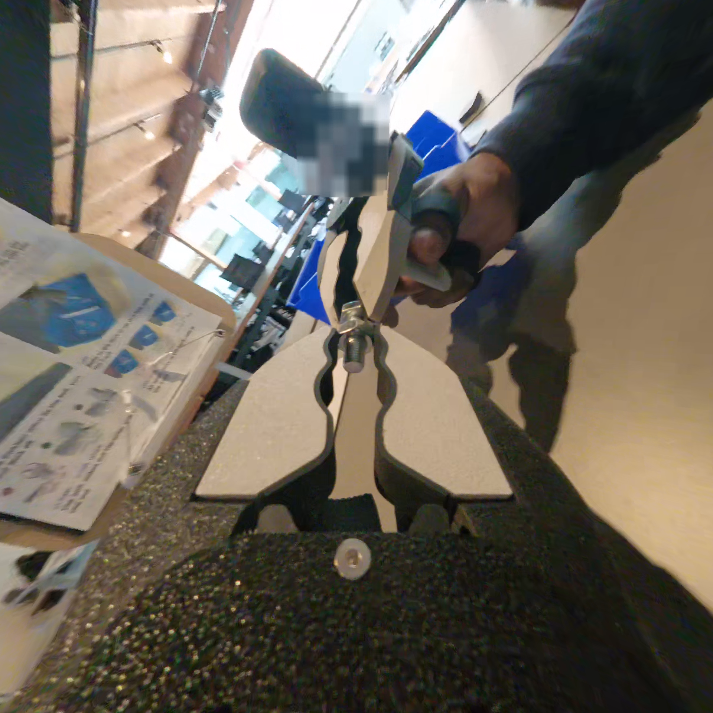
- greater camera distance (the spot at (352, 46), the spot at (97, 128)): spot at (352, 46)
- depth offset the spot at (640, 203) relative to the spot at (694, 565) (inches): 3.8
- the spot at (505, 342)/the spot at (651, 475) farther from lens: spot at (505, 342)
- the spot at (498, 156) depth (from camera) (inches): 8.3
